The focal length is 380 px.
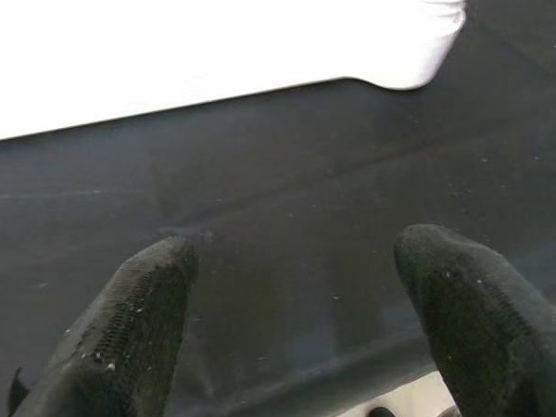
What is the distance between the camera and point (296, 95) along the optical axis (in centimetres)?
25.7

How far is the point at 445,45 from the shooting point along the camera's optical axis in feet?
0.76

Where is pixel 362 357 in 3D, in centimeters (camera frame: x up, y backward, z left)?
(-6.8, -16.9, -3.9)

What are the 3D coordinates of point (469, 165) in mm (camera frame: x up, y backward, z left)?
(27, -230, -119)

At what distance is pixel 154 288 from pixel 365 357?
0.13 meters

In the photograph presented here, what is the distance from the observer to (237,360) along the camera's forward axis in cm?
16.3

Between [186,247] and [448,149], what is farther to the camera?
[448,149]

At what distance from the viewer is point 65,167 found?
0.22 meters

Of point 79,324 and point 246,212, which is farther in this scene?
point 246,212

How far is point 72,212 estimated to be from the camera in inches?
7.92

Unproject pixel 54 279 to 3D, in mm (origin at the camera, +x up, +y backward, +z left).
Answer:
(-35, -180, 110)

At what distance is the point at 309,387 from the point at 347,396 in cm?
1.7

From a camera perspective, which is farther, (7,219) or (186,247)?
(7,219)

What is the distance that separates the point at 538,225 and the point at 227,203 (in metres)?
0.17

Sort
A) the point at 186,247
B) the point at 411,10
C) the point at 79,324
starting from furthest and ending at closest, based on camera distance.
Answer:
the point at 411,10 > the point at 186,247 > the point at 79,324

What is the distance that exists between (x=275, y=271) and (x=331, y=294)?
0.03 m

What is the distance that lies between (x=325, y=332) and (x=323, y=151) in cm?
11.1

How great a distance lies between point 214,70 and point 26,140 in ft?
0.41

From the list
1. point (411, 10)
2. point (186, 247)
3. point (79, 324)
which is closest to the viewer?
point (79, 324)

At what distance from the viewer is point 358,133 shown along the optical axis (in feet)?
0.79

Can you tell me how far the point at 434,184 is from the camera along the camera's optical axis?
8.72 inches

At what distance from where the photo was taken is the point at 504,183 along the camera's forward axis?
223 mm

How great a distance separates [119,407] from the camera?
61 millimetres
